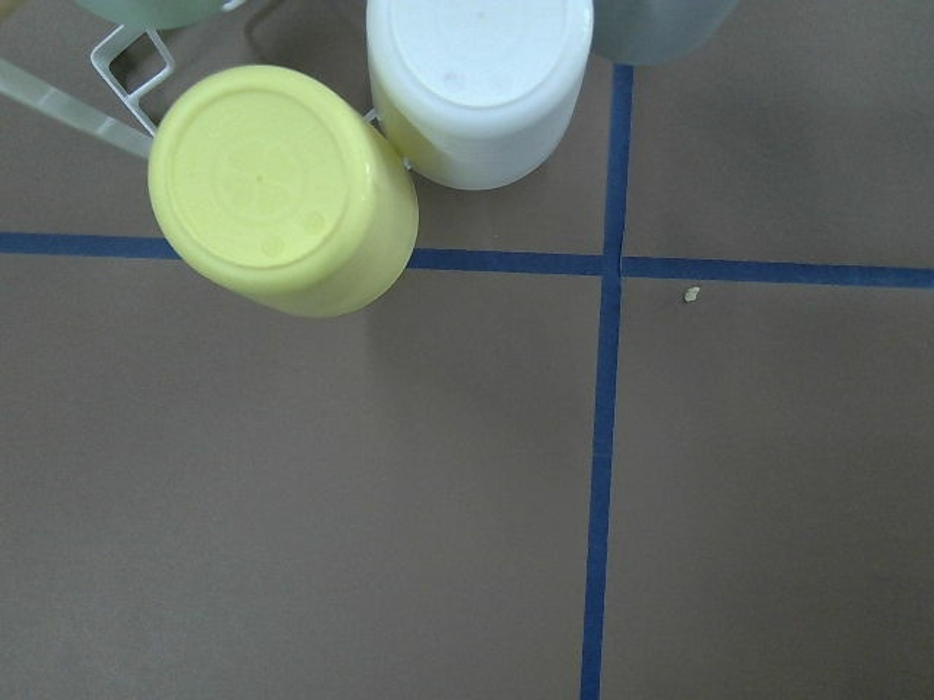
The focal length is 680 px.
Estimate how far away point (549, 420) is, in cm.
33.4
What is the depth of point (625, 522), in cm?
33.8
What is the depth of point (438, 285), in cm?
32.8
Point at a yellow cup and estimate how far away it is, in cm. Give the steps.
Location: (283, 197)
Opposite edges: (235, 290), (334, 93)
Apparent span = sqrt((334 - 235)^2 + (290 - 93)^2) = 220 px
Physical span ≈ 5.5 cm
Distance from the camera = focal length * physical span / apparent span = 680 * 5.5 / 220 = 17.0 cm
